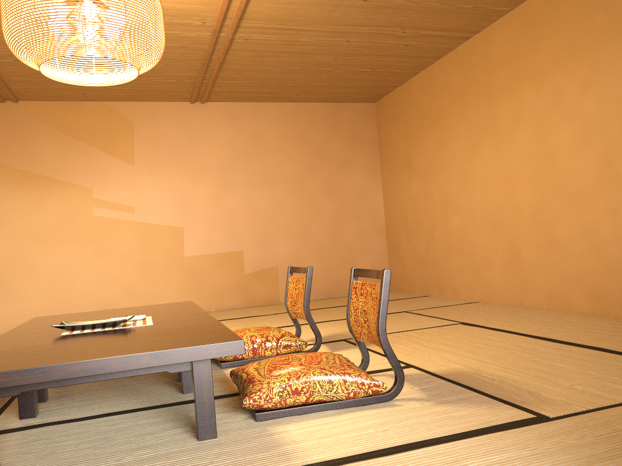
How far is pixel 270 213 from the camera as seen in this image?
21.8 feet

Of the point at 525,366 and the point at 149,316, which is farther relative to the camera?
the point at 149,316

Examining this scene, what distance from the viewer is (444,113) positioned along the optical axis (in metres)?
5.57

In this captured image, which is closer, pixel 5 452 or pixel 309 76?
pixel 5 452

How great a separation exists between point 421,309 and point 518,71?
2232 millimetres

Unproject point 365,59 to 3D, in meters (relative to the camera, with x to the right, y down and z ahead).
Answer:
(0.54, -1.85, 5.39)

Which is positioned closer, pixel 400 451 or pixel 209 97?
pixel 400 451

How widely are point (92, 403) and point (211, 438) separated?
94cm

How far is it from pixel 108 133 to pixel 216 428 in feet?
16.3

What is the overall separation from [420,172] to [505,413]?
4.43 m

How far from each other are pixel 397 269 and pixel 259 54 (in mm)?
3197

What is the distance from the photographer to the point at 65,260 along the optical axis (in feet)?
19.4

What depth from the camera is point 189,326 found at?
238cm

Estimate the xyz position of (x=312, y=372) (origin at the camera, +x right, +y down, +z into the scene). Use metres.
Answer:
(0.01, 0.52, 2.18)

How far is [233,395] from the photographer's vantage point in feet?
8.26

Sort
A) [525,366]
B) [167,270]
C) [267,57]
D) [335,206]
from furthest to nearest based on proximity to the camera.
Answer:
[335,206], [167,270], [267,57], [525,366]

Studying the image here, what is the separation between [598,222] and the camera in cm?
382

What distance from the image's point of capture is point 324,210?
22.5 ft

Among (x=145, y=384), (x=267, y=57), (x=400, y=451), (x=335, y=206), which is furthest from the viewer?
(x=335, y=206)

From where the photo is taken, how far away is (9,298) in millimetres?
5741

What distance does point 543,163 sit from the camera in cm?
428

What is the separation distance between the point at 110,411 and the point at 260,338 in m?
1.01

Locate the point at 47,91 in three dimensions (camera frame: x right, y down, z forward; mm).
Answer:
(-2746, -1582, 5604)
